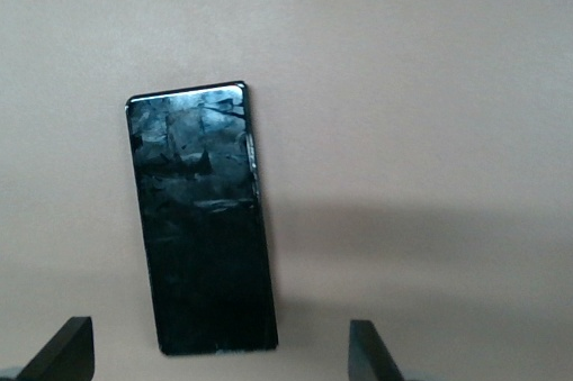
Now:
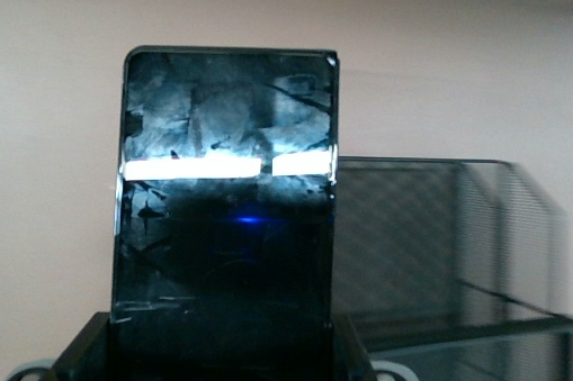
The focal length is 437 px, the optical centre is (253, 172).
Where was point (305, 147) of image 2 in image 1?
moved
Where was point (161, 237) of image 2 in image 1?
moved
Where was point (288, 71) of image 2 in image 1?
moved
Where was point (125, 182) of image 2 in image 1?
moved
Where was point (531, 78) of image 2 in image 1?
out of view
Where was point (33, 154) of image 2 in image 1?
out of view
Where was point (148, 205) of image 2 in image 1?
moved
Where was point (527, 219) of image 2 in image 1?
out of view
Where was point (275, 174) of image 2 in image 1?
moved
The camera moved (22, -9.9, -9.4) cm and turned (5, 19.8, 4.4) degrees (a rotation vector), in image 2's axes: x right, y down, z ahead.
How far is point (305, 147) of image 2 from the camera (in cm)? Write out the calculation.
Match in image 1: it moved, so can't triangulate
Estimated depth ~ 13.9 cm
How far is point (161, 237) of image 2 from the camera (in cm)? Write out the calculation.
Match in image 1: it moved, so can't triangulate
Estimated depth ~ 13.9 cm
